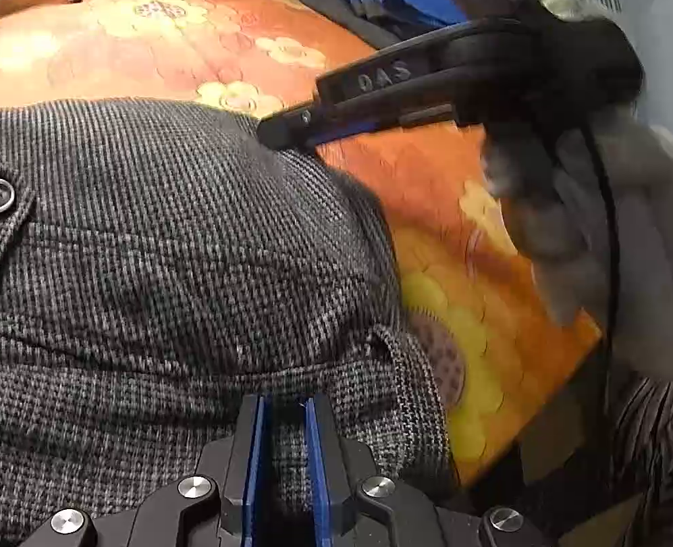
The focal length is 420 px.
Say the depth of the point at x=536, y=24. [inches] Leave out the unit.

4

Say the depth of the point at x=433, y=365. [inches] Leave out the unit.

7

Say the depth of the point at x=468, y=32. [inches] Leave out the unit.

4

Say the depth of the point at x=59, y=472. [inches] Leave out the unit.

3

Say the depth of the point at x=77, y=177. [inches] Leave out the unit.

5

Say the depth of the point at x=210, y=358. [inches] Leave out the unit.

4

